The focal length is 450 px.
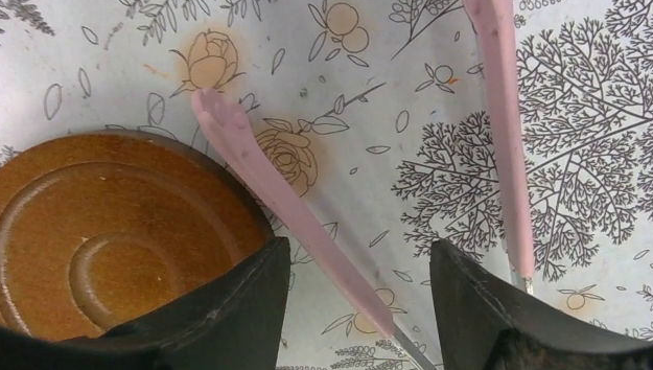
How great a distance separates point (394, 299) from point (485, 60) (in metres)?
0.089

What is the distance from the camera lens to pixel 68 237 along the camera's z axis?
0.160m

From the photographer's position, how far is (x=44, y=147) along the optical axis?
0.489 feet

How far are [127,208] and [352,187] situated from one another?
0.248ft

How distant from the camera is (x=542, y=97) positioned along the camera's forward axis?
0.143 metres

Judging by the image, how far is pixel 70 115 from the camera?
15.8 cm

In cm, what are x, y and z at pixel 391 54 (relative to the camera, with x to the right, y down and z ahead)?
(2.1, -4.1, 14.4)

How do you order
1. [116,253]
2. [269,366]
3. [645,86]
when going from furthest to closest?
[116,253] > [645,86] > [269,366]

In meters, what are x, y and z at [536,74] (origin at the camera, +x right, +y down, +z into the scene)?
(0.068, -0.036, 0.141)

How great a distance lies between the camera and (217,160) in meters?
0.157

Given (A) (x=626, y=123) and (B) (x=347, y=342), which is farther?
(B) (x=347, y=342)

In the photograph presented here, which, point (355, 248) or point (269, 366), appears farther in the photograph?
point (355, 248)

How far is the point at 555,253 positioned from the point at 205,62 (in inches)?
5.39

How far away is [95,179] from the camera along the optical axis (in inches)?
6.04

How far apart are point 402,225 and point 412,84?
0.048m

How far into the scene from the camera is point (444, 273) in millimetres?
121

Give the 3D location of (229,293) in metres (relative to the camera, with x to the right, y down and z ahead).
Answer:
(-0.020, 0.023, 0.097)

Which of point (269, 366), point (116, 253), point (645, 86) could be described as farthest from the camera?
point (116, 253)

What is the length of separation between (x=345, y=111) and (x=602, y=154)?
8.8cm

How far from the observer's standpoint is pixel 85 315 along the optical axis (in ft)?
0.553

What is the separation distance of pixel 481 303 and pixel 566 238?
3.37 inches

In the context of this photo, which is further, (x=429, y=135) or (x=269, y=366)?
(x=429, y=135)

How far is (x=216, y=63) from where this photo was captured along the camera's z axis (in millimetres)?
149
